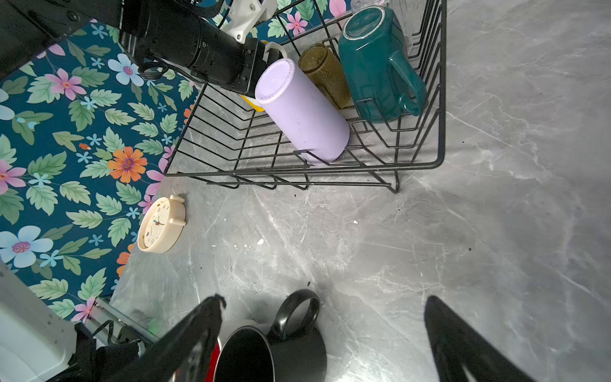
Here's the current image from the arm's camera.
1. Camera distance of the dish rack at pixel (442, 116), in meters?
0.179 meters
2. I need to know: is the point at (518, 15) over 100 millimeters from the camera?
yes
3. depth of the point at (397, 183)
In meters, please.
0.292 meters
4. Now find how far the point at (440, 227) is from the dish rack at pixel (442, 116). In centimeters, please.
13.0 centimeters
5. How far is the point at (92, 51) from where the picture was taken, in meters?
0.606 meters
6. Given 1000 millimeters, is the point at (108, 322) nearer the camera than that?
yes
